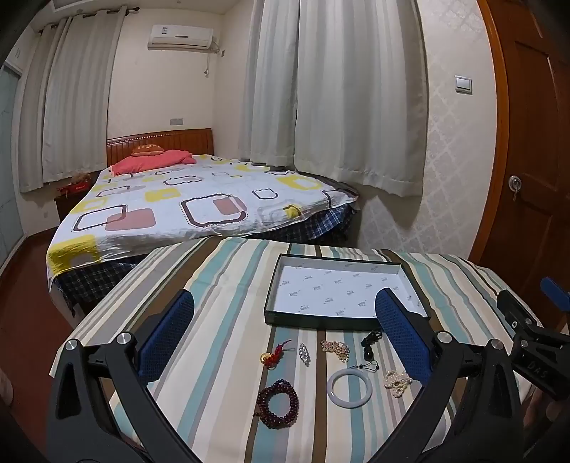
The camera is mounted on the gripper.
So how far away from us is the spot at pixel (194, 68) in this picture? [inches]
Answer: Somewhere near 83.1 inches.
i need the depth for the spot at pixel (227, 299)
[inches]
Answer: It's roughly 17.0 inches from the lens.
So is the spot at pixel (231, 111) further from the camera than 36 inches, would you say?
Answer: yes
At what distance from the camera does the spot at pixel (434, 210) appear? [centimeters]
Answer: I'd say 89.3 centimeters.
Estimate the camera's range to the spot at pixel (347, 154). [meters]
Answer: Its depth is about 1.087 meters.
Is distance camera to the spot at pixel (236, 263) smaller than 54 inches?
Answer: yes
